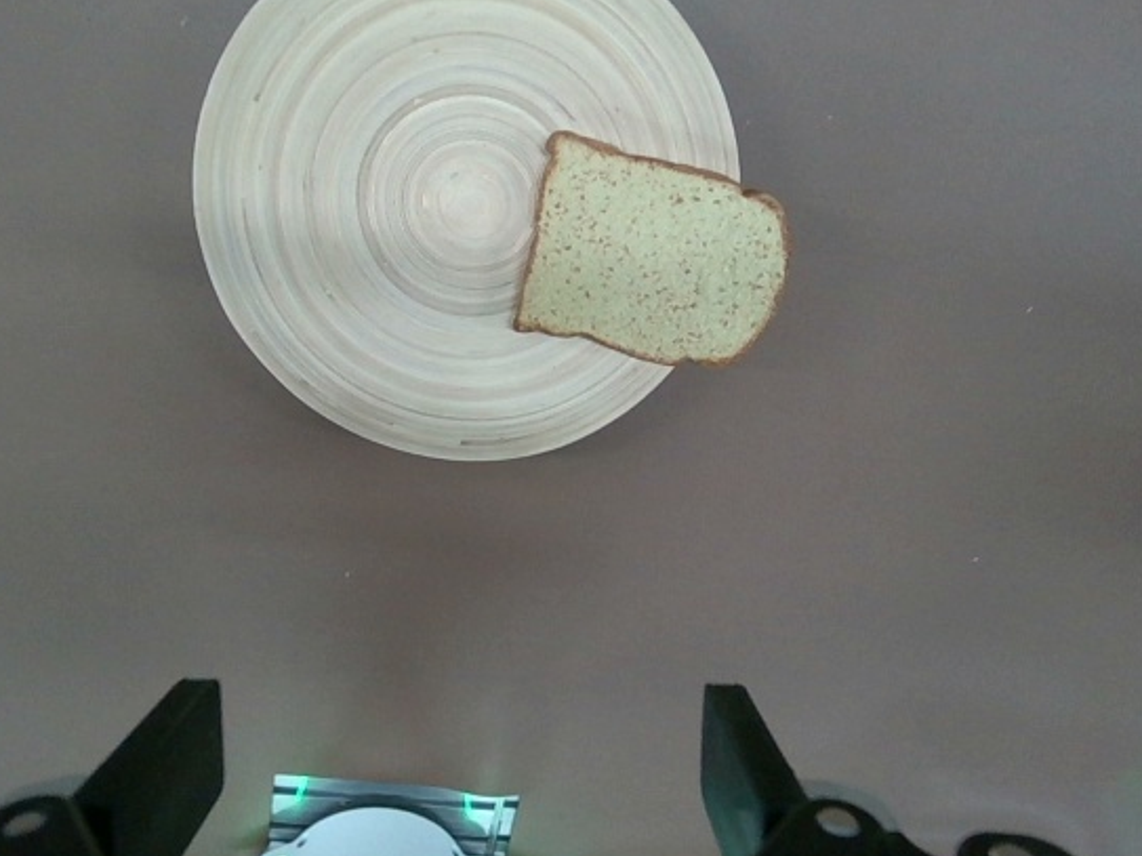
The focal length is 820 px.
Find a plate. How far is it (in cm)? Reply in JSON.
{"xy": [392, 89], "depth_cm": 45.0}
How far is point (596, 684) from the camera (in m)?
0.625
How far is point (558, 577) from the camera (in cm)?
58.8
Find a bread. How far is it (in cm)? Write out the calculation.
Location: (659, 257)
Edge pixels: (534, 229), (780, 285)
Size in pixels = √((780 - 534)² + (285 - 229)²) = 252 px
True size ≈ 14.0 cm
Distance from the camera = focal length · true size / size in pixels = 820 · 14.0 / 252 = 45.6 cm
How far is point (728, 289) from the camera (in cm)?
45.0
